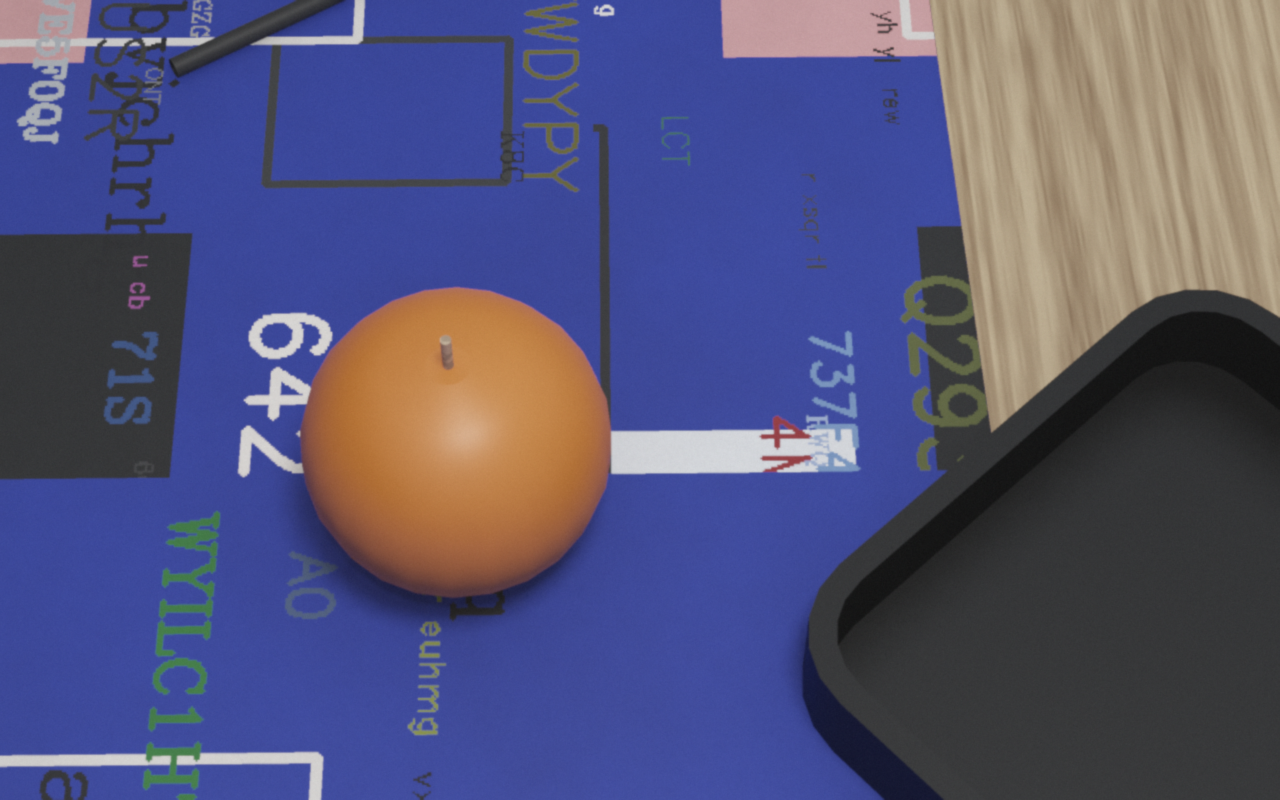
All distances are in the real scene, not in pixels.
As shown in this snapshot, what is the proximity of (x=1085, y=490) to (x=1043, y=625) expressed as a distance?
0.039 meters

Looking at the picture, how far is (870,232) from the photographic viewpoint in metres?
0.684

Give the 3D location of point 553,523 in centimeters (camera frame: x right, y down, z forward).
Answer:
(-1.9, 2.8, 59.1)

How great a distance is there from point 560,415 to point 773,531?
7.6cm

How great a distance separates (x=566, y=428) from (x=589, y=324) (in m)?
0.085

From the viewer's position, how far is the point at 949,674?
613 mm

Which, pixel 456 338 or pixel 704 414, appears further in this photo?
pixel 704 414

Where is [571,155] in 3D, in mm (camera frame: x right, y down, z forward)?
(-18, -64, 697)

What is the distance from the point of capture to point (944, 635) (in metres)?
0.618

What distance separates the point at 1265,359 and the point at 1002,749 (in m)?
0.120

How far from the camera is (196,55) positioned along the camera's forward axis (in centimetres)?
70.7

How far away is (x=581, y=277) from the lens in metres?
0.676

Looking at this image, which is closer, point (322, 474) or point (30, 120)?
point (322, 474)

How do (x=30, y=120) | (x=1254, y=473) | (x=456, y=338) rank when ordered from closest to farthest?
(x=456, y=338) < (x=1254, y=473) < (x=30, y=120)

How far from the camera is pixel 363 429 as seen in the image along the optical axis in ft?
1.908

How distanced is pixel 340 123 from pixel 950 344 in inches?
6.78

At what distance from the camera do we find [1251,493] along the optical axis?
638 millimetres

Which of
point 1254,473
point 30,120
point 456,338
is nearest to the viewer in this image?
point 456,338

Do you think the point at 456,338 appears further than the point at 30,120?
No

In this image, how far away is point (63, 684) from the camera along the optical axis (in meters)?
0.615

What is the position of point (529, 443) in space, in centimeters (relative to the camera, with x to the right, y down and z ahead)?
(-2.4, 1.0, 58.1)

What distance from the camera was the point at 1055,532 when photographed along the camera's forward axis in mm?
633

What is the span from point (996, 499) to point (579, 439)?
110 millimetres
